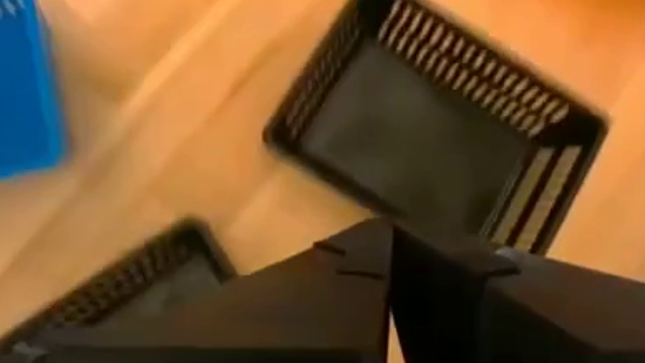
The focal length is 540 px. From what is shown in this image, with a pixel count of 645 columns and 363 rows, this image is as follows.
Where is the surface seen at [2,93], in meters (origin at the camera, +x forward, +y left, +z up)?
(0.309, 0.184, 0.051)

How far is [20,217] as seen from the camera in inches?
11.94

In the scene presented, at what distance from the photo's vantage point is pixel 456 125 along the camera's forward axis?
0.34 metres

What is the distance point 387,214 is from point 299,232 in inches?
2.10

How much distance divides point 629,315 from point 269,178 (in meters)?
0.28

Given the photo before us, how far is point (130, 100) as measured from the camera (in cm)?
31.8

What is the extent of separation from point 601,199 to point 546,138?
58 millimetres

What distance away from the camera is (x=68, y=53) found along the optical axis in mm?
317

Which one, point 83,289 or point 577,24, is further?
point 577,24

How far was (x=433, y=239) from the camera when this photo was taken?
0.271ft

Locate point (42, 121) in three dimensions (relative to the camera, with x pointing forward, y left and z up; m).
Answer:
(0.309, 0.161, 0.035)

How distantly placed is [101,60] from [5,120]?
63 mm

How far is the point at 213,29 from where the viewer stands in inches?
12.95

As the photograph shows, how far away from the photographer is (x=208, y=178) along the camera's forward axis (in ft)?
1.04

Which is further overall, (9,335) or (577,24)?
(577,24)

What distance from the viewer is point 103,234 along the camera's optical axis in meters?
0.31

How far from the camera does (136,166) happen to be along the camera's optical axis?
1.032ft

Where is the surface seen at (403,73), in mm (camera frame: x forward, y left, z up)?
(339, -52, 69)

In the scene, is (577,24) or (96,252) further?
(577,24)

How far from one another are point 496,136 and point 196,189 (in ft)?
0.62

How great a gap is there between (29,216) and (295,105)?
0.532 ft
